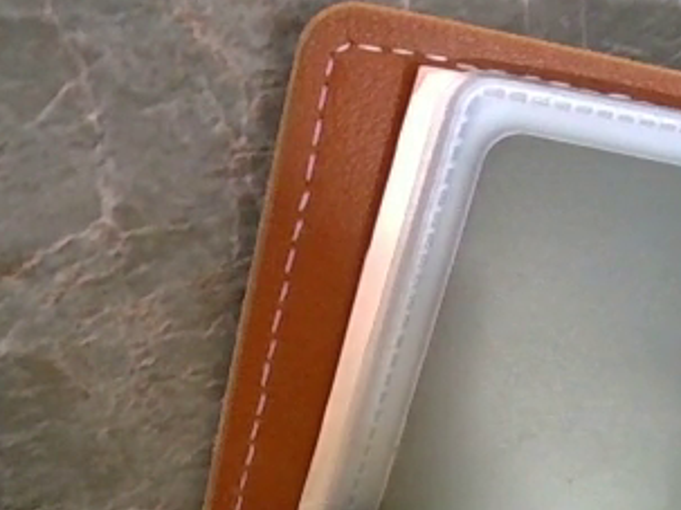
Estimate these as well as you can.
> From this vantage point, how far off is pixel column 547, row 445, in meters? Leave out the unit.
0.093
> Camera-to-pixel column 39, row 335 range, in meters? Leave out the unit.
0.078
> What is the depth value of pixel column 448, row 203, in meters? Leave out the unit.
0.081
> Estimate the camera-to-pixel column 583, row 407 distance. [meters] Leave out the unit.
0.093
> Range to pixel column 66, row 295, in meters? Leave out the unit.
0.078
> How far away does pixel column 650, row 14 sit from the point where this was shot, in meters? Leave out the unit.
0.089
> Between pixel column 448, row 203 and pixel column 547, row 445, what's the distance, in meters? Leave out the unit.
0.030
